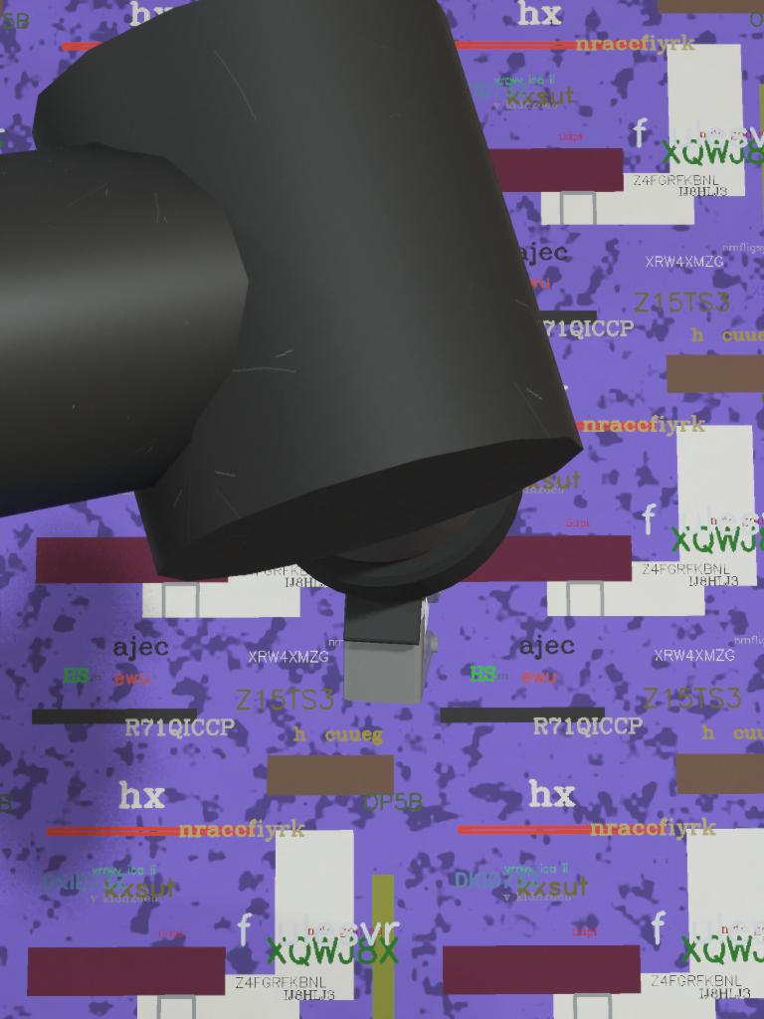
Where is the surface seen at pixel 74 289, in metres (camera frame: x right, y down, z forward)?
(-0.045, -0.032, 0.342)

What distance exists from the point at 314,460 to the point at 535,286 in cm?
62.7

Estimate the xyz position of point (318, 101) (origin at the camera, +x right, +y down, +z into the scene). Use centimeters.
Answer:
(-1.0, -6.3, 35.9)

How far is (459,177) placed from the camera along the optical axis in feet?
1.215

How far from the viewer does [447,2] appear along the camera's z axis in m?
0.987

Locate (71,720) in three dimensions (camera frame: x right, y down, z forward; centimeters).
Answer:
(-12.5, 8.5, 93.7)

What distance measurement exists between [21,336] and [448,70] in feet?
0.290

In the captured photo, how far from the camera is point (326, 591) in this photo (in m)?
0.946

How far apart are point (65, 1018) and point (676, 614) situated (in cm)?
29.2

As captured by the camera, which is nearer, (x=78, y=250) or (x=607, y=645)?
(x=78, y=250)

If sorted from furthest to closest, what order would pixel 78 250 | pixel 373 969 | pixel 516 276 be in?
pixel 373 969
pixel 516 276
pixel 78 250

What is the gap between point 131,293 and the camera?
346mm

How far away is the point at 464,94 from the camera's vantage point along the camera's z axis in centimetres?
38.4

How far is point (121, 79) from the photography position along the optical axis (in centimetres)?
36.5

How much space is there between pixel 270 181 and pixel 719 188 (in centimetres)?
64.3

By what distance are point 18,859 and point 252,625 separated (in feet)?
0.431

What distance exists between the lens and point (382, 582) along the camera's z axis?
0.535m

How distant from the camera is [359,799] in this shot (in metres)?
0.932

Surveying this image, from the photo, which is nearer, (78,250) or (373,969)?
(78,250)

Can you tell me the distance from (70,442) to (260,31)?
0.232ft

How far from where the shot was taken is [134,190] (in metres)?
0.354

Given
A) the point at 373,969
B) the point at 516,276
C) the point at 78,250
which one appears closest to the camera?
the point at 78,250
